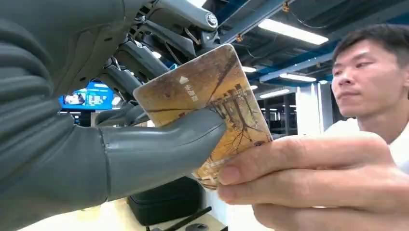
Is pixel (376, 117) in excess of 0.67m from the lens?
No.
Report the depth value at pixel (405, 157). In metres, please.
Approx. 0.47m.
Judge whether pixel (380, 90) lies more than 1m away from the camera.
No.
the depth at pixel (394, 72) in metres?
Approx. 0.46m.
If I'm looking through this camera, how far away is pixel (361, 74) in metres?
Approx. 0.48m.
